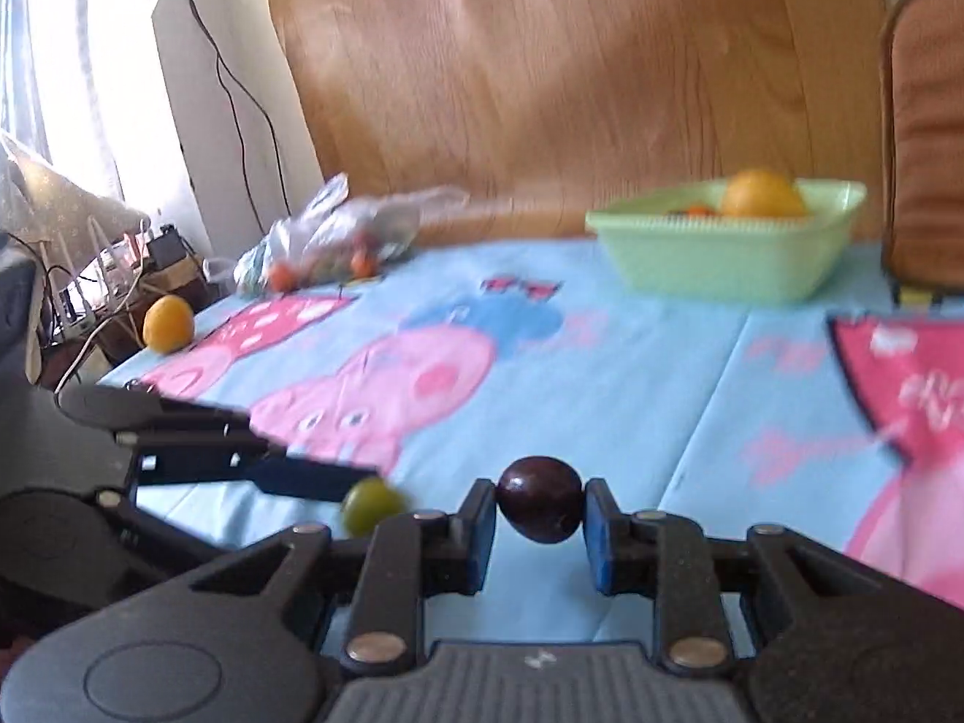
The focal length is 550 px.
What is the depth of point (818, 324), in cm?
25.8
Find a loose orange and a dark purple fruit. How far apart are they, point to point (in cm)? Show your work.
Loose orange: at (168, 324), depth ≈ 47.9 cm
Dark purple fruit: at (540, 498), depth ≈ 13.1 cm
Gap across the image ≈ 40.1 cm
Depth gap = 47.9 − 13.1 = 34.8 cm
Total distance = √(gap across the image² + depth gap²) = √(40.1² + 34.8²) = 53.1 cm
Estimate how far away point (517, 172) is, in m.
0.573
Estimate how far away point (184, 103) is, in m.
0.646
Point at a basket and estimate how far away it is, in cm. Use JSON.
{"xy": [725, 253], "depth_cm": 28.3}
